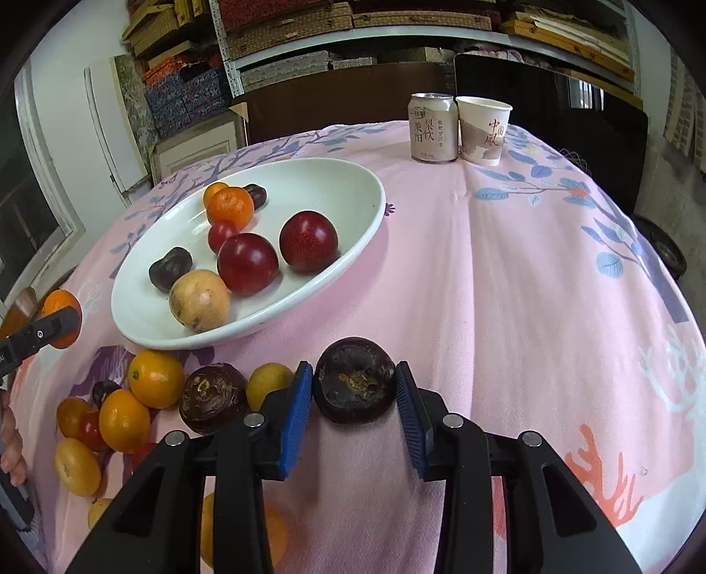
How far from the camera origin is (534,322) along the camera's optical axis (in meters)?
0.130

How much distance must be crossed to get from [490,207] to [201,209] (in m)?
0.307

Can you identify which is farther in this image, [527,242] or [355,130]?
[355,130]

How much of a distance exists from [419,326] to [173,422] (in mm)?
158

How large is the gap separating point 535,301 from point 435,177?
189 mm

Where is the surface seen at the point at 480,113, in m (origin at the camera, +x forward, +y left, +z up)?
(0.231, -0.144, 0.214)

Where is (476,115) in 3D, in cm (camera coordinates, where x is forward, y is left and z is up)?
(23.7, -14.0, 21.4)

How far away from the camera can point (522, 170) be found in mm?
255

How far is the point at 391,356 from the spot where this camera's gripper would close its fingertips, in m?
0.022

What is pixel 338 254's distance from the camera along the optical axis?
18.5 centimetres

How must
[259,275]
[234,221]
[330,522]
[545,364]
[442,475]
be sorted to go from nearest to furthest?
[442,475], [330,522], [545,364], [259,275], [234,221]

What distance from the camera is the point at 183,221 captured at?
0.845 feet

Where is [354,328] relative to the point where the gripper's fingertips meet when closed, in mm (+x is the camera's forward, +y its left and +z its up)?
(25, 1, 21)

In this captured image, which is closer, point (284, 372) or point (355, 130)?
point (284, 372)

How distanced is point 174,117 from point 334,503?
1666 millimetres

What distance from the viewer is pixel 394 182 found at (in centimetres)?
27.0

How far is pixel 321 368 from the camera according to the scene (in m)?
0.114

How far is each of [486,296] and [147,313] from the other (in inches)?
9.64

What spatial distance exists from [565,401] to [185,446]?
159 mm

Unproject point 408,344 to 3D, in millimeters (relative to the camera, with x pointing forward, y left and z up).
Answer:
(141, -29, -23)

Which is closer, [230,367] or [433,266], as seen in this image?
[230,367]

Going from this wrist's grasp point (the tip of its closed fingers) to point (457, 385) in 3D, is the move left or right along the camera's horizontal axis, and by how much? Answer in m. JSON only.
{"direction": "right", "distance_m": 0.048}

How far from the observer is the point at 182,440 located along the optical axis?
0.062 meters

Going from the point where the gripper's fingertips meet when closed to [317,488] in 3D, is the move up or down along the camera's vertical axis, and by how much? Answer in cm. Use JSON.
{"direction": "down", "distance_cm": 4.6}

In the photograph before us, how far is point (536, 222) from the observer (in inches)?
7.29

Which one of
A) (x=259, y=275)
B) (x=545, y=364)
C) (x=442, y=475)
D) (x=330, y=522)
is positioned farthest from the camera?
(x=259, y=275)

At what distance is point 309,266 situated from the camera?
0.167 m
